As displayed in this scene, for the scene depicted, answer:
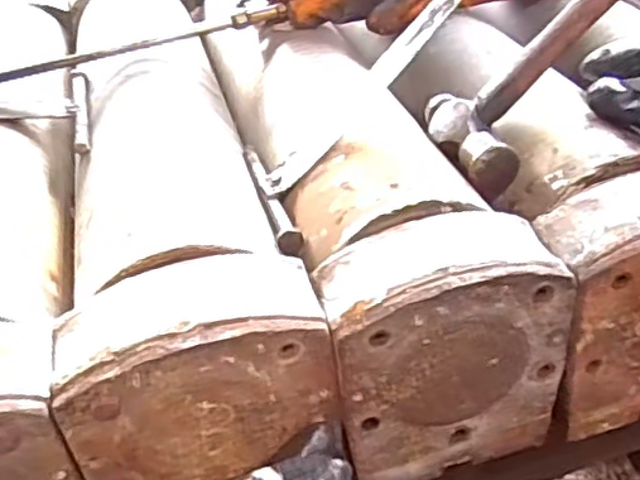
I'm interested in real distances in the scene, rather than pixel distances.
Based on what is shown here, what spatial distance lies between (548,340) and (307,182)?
210 mm

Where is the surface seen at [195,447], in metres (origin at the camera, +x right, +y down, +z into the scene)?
(-0.076, 0.126, 0.444)

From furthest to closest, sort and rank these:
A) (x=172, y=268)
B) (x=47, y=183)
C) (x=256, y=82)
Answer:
(x=256, y=82) → (x=47, y=183) → (x=172, y=268)

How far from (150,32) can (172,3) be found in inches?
2.75

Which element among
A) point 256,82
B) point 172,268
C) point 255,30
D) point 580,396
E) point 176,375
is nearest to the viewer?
point 176,375

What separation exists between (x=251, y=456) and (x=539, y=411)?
0.693ft

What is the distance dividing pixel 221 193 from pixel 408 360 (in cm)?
22.4

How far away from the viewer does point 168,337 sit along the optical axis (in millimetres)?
409

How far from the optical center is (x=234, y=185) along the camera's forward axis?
58.7 centimetres

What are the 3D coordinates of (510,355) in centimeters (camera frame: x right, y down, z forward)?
(12.5, 7.5, 46.4)

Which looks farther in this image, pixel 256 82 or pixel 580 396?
pixel 256 82

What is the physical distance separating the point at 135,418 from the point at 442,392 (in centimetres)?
19.1

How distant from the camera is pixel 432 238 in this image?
464 millimetres

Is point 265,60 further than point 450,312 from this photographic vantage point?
Yes

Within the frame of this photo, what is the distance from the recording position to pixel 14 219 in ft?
1.797

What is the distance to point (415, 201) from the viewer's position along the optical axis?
0.480 metres

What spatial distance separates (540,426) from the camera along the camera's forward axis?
52.8 cm

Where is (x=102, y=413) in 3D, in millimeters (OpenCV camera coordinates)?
(-122, 97, 410)

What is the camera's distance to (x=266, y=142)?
0.636 m

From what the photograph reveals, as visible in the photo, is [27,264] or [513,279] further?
[27,264]

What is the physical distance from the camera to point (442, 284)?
1.383ft

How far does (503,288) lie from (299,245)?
0.514 ft

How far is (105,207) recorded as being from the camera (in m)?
0.562
